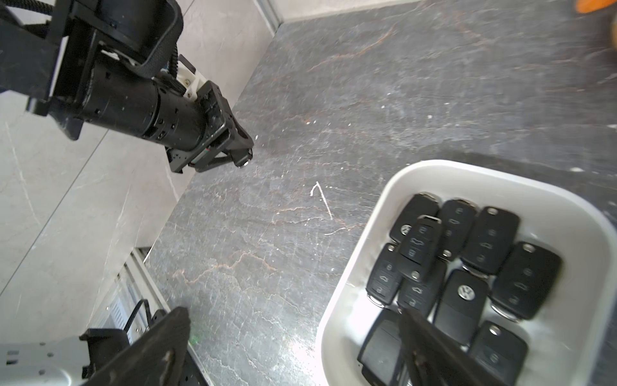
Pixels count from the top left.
axial distance tip to the key fobs at (490,235):
118 mm.
lateral correction for the key fobs at (490,235):
Right.
the storage box at (484,182) side relative to gripper (left/right):
Right.
